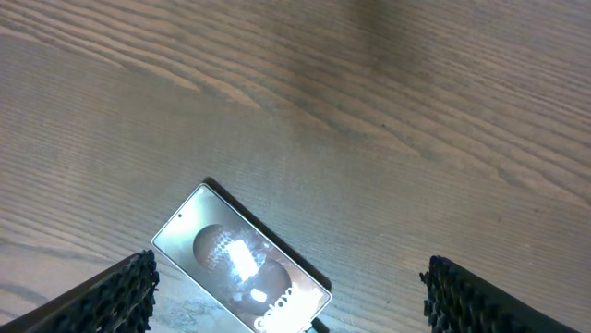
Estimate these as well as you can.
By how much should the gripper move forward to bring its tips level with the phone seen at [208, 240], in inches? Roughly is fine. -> 6 in.
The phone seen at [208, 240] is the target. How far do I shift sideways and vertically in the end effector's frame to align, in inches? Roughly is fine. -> Left 3 in, down 4 in.
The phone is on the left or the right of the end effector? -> Left.
